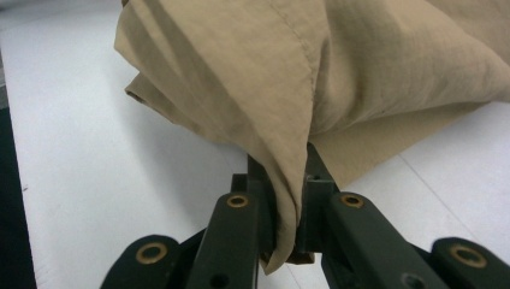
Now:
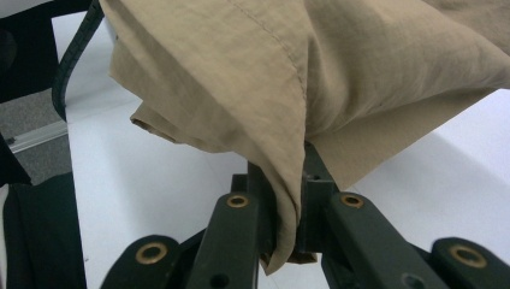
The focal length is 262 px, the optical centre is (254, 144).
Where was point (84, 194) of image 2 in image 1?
[22, 113]
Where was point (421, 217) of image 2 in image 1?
[433, 141]
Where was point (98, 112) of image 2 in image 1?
[37, 16]
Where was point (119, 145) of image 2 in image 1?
[67, 56]
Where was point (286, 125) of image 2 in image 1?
moved
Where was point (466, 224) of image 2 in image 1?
[484, 149]
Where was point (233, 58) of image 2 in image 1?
moved
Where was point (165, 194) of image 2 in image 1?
[125, 113]
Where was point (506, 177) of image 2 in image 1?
out of view
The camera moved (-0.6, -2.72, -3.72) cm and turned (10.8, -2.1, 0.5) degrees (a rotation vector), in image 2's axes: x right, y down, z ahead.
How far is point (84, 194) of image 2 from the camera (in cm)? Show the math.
In image 1: (22, 113)
Lens distortion: small
Without the rotation = (22, 113) rotated by (-10.8, 2.1, -0.5) degrees = (39, 165)
Disparity in x = 39 - 84 = -45 px
Pixels from centre = 39 - 254 = -215 px
Depth = (focal length * move right - pixels from centre * move ahead) / disparity = (262 * (-0.6) - (-215) * (-3.72)) / (-45) = (-157.2 - 799.8) / (-45) = -957 / (-45) = 21.3 cm
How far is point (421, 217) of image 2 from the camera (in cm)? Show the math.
In image 1: (433, 141)
Lens distortion: small
Without the rotation = (433, 141) rotated by (-10.8, 2.1, -0.5) degrees = (451, 190)
Disparity in x = 451 - 421 = 30 px
Pixels from centre = 451 - 254 = 197 px
Depth = (focal length * move right - pixels from centre * move ahead) / disparity = (262 * (-0.6) - 197 * (-3.72)) / 30 = (-157.2 - (-732.84)) / 30 = 575.64 / 30 = 19.2 cm
